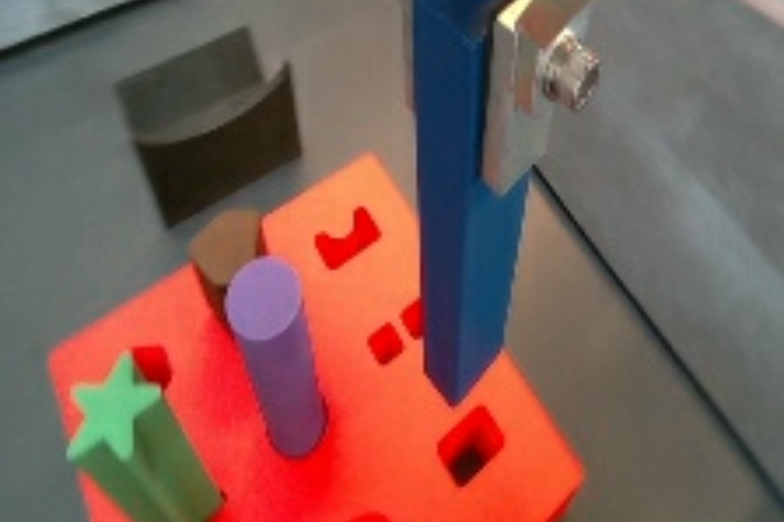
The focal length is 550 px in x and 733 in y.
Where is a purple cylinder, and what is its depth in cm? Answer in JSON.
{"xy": [267, 310], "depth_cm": 23.5}
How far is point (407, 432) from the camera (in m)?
0.317
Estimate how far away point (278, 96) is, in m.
0.430
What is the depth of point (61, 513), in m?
0.331
